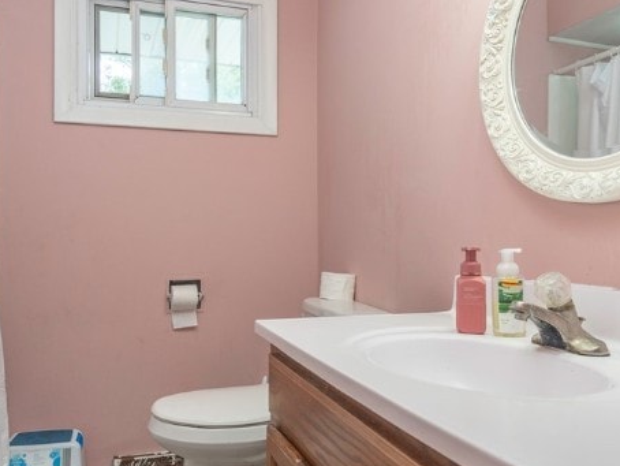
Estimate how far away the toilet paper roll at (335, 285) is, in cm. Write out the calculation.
Edges: (319, 286), (355, 286)
Real size ~ 13.6 cm
Apparent size = 355 - 319 = 36 px
Focal length ~ 530 px
Depth = focal length * real size / apparent size = 530 * 13.6 / 36 = 200.2 cm
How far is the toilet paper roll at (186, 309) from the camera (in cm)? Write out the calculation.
Edges: (184, 282), (184, 330)
Real size ~ 19.6 cm
Apparent size = 330 - 282 = 48 px
Depth = focal length * real size / apparent size = 530 * 19.6 / 48 = 216.4 cm
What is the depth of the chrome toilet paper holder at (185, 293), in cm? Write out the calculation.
Edges: (166, 296), (203, 296)
Real size ~ 15.4 cm
Apparent size = 203 - 166 = 37 px
Depth = focal length * real size / apparent size = 530 * 15.4 / 37 = 220.6 cm
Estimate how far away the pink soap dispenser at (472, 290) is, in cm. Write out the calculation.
Edges: (471, 247), (470, 334)
Real size ~ 18.4 cm
Apparent size = sqrt((471 - 470)**2 + (334 - 247)**2) = 87 px
Depth = focal length * real size / apparent size = 530 * 18.4 / 87 = 112.1 cm
